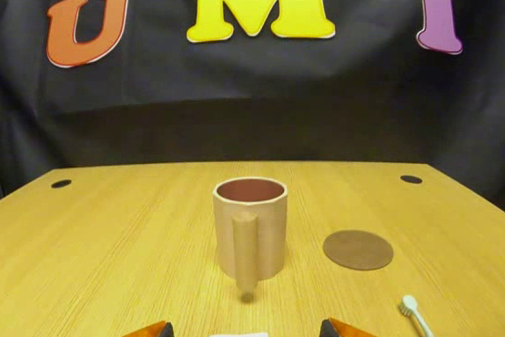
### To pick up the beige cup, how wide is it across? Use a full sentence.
A gripper closing on the beige cup needs an opening of about 6.6 centimetres.

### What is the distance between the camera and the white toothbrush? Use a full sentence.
The camera's distance to the white toothbrush comes out to 23.1 centimetres.

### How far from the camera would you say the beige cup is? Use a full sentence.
The camera is separated from the beige cup by 23.8 centimetres.

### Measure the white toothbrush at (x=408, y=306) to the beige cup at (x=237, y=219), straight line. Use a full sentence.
From the white toothbrush at (x=408, y=306) to the beige cup at (x=237, y=219) it is 18.4 centimetres.

